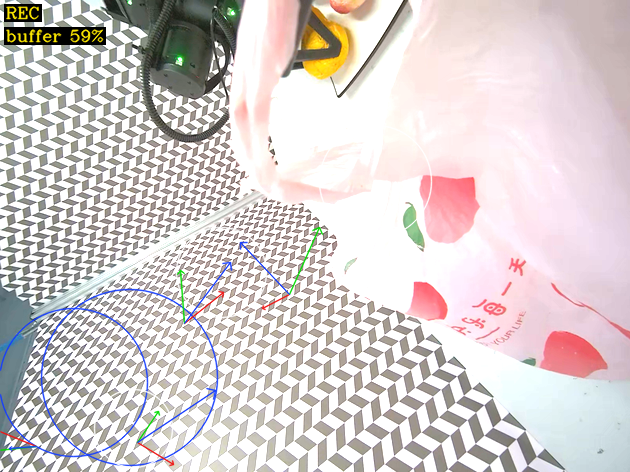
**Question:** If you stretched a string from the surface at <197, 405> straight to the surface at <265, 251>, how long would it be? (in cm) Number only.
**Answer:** 41

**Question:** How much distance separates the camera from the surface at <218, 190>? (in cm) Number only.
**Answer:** 96

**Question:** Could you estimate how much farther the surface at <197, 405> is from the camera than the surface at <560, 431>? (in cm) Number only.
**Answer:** 14

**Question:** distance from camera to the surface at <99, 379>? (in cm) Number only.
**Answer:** 62

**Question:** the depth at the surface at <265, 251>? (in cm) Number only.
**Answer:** 83

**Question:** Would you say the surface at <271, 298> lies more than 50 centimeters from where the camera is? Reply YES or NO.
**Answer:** YES

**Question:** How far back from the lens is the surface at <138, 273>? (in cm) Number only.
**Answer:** 86

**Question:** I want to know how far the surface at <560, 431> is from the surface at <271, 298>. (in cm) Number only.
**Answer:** 55

